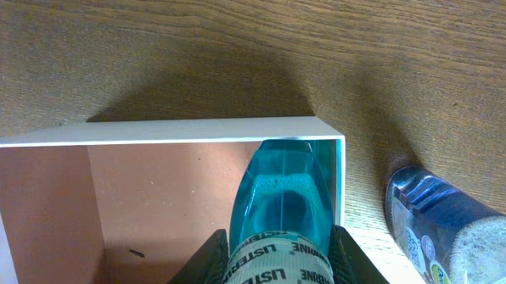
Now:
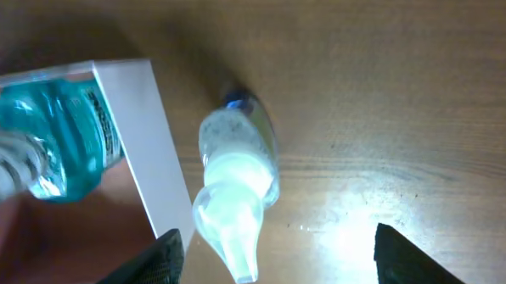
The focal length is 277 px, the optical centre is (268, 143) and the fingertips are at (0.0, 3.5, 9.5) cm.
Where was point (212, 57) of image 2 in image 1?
[392, 122]
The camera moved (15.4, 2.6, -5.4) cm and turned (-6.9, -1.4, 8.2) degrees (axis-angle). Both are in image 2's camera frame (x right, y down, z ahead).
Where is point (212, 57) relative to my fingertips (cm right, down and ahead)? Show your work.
Match in image 1: (392, 122)
Lens distortion: small
Without the rotation = (392, 122) rotated by (6.9, 1.4, -8.2) degrees = (396, 69)
Disparity in x = 396 - 212 = 184 px
Pixels from centre = 396 - 268 = 128 px
Depth = (focal length * move right - pixels from centre * move ahead) / disparity = (277 * 15.4 - 128 * (-5.4)) / 184 = (4265.8 - (-691.2)) / 184 = 4957 / 184 = 26.9 cm
Right of the camera = (x - centre x) * depth / focal length = (212 - 268) * 26.9 / 277 = -5.4 cm
Down from the camera = (y - centre y) * depth / focal length = (57 - 143) * 26.9 / 277 = -8.4 cm
Offset = (right, down, depth) - fingertips = (-5.4, -8.4, 26.9) - (0.0, 3.5, 9.5) = (-5.4, -11.9, 17.4) cm
If I closed now, would that point be between the fingertips? no
